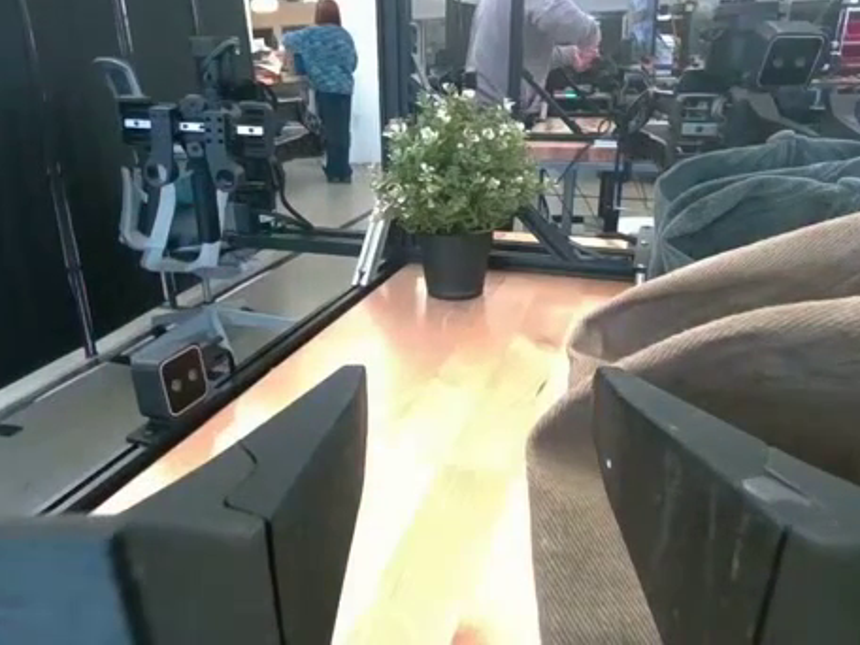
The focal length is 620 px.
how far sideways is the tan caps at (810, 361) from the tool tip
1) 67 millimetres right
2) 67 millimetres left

1)

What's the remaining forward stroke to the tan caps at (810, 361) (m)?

0.013 metres

